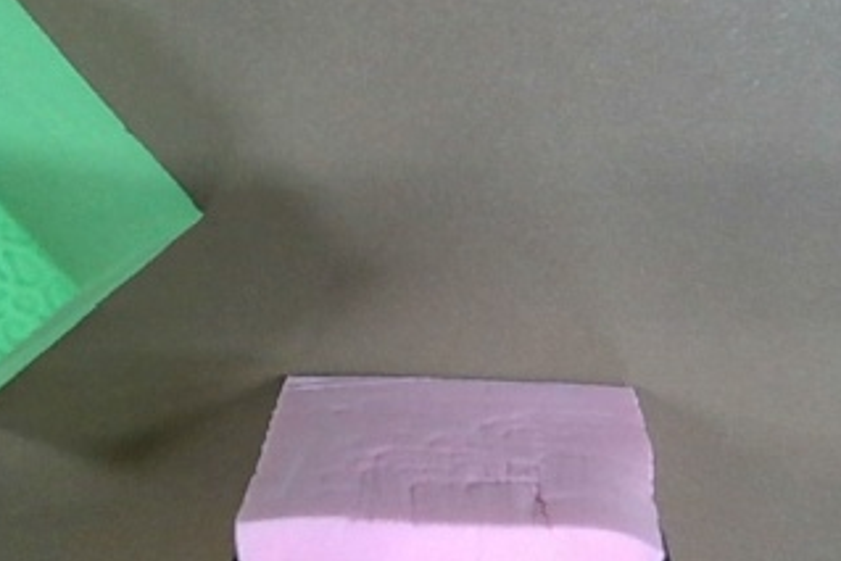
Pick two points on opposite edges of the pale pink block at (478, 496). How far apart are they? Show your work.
True size ≈ 5.4 cm
Endpoints: (246, 496), (652, 496)
Size in pixels = 652 - 246 = 406 px
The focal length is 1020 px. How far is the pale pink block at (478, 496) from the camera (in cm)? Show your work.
Distance = focal length * true size / size in pixels = 1020 * 5.4 / 406 = 13.6 cm
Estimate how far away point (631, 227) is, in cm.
18.6
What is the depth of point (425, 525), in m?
0.126
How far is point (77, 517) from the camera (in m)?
0.189
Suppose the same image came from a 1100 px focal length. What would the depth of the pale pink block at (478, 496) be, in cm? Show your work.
Distance = focal length * true size / size in pixels = 1100 * 5.4 / 406 = 14.6 cm
